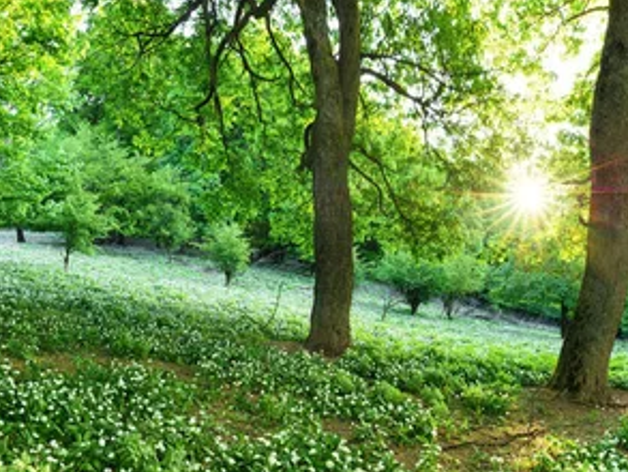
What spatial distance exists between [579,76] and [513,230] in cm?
564

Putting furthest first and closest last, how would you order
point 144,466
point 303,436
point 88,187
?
point 88,187
point 303,436
point 144,466

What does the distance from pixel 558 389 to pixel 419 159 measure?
864 centimetres

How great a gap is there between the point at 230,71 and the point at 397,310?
3568 centimetres

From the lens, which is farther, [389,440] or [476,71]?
[476,71]

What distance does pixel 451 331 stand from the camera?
36.2 m

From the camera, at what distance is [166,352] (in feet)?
39.6

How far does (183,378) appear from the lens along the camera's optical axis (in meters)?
10.6

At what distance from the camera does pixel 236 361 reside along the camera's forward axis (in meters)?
12.3

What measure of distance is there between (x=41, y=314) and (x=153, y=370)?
5025mm

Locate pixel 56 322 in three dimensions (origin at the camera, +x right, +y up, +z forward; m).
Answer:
(-5.50, -1.85, 13.02)

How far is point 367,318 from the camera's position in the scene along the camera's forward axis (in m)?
35.4

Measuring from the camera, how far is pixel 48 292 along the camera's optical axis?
64.0 feet

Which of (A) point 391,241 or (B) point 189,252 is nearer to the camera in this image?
(A) point 391,241

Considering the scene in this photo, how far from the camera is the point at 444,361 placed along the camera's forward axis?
16.5 m

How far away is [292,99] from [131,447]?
565 inches

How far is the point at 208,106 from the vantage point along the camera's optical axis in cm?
2024

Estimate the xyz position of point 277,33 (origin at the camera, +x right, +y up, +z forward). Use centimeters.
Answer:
(-118, 610, 1977)

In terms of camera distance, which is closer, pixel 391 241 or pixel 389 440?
pixel 389 440

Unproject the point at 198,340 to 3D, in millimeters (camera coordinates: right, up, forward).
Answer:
(-2606, -2324, 14001)

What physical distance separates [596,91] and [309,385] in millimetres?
8179

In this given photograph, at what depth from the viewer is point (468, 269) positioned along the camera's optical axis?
49572 mm

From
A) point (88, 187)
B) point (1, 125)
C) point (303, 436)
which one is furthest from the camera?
point (88, 187)
